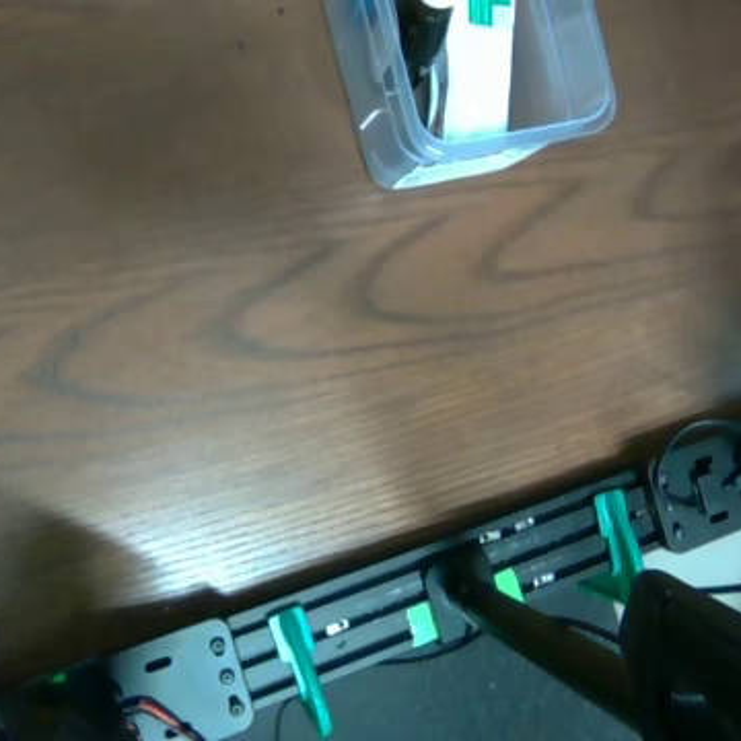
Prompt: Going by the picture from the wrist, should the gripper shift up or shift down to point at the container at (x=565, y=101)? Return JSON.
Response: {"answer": "up"}

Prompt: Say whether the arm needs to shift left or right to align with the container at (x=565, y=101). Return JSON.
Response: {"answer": "right"}

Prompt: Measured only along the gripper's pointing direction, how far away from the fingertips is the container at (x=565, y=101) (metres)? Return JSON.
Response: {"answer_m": 0.379}

